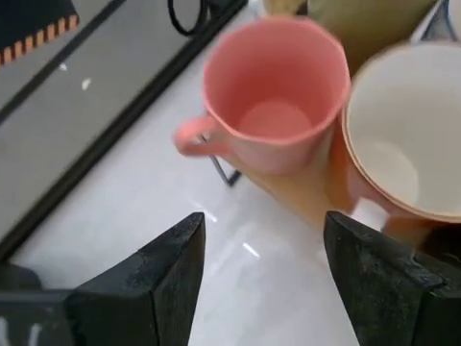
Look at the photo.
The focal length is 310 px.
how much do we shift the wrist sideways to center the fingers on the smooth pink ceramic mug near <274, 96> Right 0.020 metres
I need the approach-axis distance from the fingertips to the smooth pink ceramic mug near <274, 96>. Roughly 0.166 metres
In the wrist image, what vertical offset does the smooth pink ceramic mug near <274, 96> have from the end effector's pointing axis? Up 0.030 metres
